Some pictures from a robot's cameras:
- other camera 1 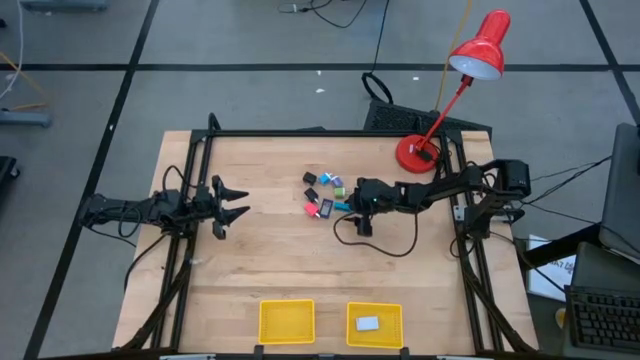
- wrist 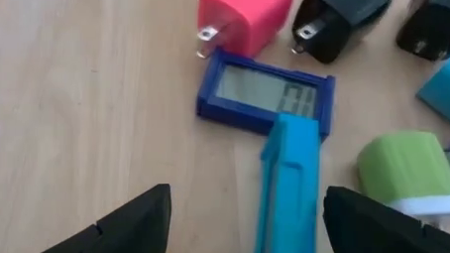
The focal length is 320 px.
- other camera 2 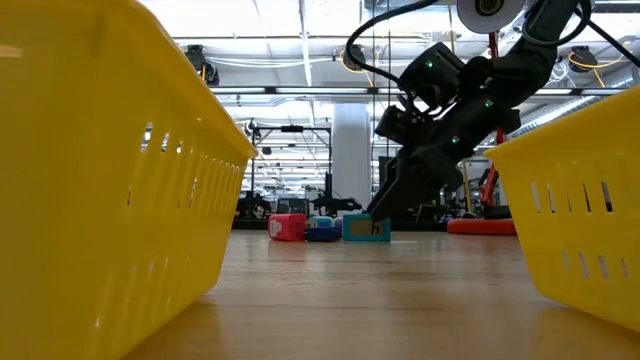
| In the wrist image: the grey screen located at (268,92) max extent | 4.6 centimeters. |
